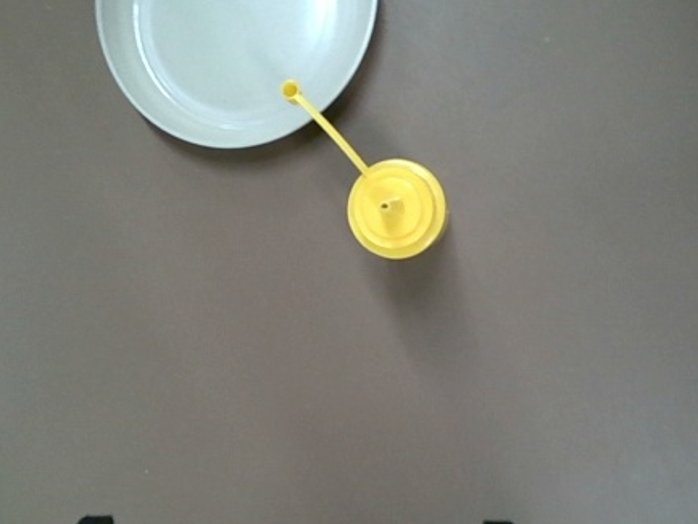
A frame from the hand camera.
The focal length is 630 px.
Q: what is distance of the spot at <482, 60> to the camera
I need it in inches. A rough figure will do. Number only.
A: 17
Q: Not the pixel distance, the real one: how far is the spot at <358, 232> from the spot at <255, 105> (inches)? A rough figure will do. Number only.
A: 7
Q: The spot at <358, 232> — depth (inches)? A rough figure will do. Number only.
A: 12
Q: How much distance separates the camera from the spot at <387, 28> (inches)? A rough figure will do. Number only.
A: 17
